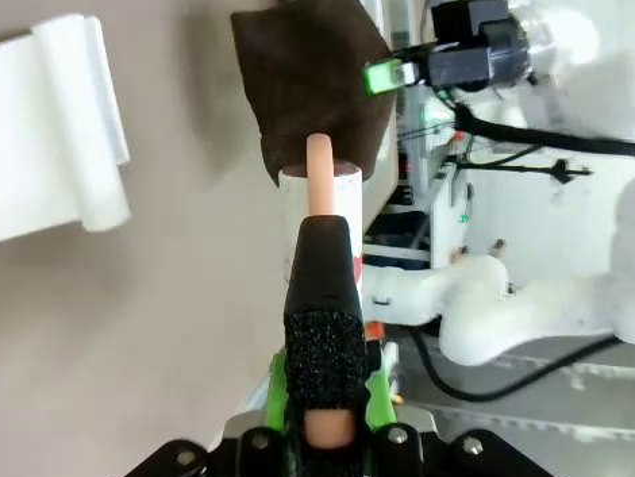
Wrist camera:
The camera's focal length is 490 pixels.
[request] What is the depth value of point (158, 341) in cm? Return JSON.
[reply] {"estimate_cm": 40.5}
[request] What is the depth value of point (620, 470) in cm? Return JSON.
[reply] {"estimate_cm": 244.8}
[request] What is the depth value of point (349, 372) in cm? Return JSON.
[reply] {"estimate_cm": 11.7}
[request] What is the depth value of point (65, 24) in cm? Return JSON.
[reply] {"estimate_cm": 18.6}
